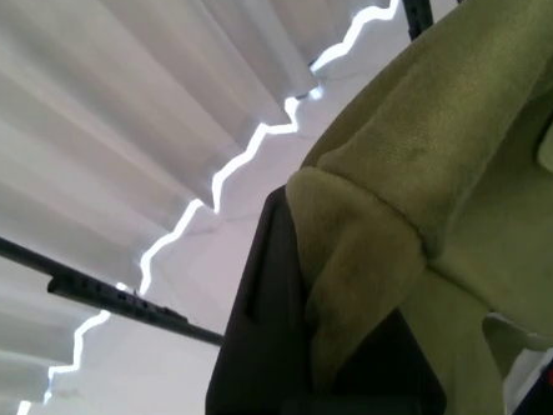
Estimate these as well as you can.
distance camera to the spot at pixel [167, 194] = 1.46 m
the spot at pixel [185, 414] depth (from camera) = 1.19 m
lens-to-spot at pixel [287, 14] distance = 1.37 m
